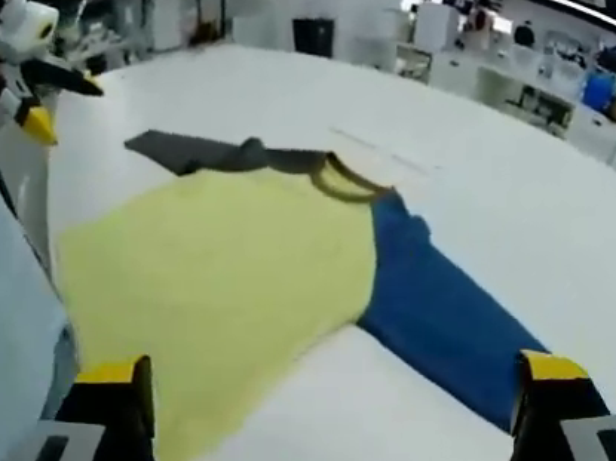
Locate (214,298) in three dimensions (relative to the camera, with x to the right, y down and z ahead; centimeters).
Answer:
(-9.3, 6.8, 29.9)

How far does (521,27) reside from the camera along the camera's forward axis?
4.170 meters

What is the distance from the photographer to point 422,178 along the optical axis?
48.9 cm

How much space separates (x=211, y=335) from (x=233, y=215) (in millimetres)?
178

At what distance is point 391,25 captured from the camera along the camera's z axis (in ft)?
7.367

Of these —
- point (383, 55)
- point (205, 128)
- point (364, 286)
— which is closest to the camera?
point (364, 286)

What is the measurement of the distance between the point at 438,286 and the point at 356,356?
0.398ft

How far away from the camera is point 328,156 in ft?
1.646

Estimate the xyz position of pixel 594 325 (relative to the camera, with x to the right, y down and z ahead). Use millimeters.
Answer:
(343, 120, 250)

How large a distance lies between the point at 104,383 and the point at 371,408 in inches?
8.14

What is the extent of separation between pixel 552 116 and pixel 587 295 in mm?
4447

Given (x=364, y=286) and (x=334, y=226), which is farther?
(x=334, y=226)

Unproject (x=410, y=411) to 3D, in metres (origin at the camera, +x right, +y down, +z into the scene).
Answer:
(0.080, 0.148, 0.215)

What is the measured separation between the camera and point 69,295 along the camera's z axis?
29.2 cm

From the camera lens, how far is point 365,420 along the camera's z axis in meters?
0.213

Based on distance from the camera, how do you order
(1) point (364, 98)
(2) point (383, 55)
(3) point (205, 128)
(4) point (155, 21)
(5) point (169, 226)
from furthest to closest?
(4) point (155, 21), (2) point (383, 55), (1) point (364, 98), (3) point (205, 128), (5) point (169, 226)

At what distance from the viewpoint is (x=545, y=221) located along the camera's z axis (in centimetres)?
40.4

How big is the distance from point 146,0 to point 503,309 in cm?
743.5

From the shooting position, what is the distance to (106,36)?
13.199 feet

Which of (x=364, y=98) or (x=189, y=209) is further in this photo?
(x=364, y=98)

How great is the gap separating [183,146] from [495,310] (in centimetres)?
58.8

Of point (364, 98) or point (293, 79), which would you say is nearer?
point (364, 98)

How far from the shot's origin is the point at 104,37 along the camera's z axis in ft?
13.121
